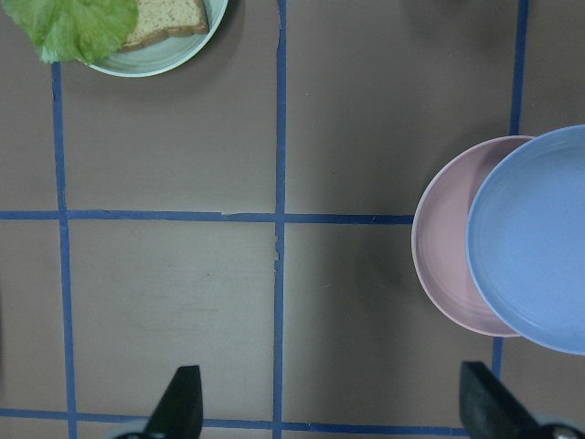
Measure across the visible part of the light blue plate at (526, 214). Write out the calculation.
True size ~ 19.1 cm
Edges: (525, 144), (525, 337)
Apparent size = 337 - 144 = 193 px
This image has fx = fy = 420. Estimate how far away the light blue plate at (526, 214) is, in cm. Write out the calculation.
Depth = focal length * true size / apparent size = 420 * 19.1 / 193 = 41.6 cm
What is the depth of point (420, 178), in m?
0.451
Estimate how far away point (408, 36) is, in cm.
43.5
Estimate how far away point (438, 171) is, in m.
0.449
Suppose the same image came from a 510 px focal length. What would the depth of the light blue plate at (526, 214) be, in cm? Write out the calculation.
Depth = focal length * true size / apparent size = 510 * 19.1 / 193 = 50.5 cm
